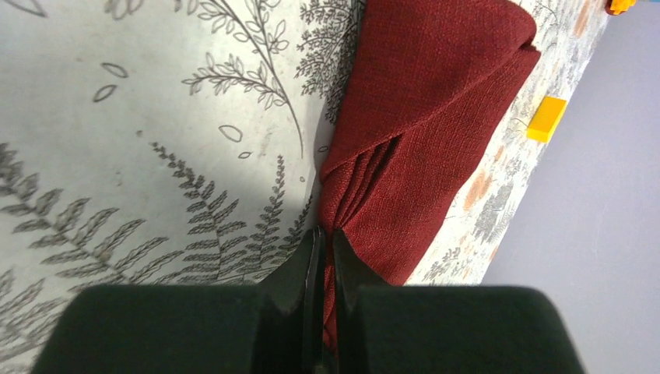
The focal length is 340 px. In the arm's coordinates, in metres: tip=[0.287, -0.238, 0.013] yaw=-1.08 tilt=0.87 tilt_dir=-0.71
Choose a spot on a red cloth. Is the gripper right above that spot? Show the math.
Red cloth: pixel (447, 58)
Going straight down, the gripper lands at: (317, 227)
Error right in the image ~ 0.040 m
Error up in the image ~ 0.070 m
Image right, in the arm's axes = (cos(yaw), sin(yaw)) = (cos(-1.08), sin(-1.08)) = (0.471, -0.882)
Image up, in the arm's axes = (-sin(yaw), cos(yaw)) = (0.882, 0.471)
Move = error right * image right + error up * image up = 0.040 * (0.471, -0.882) + 0.070 * (0.882, 0.471) = (0.081, -0.002) m
New position = tip + move = (0.287, -0.238) + (0.081, -0.002) = (0.368, -0.240) m
Length of the move = sqrt(0.081**2 + (-0.002)**2) = 0.081 m
Lined up (within 0.02 m)? 0.081 >= 0.02, so no
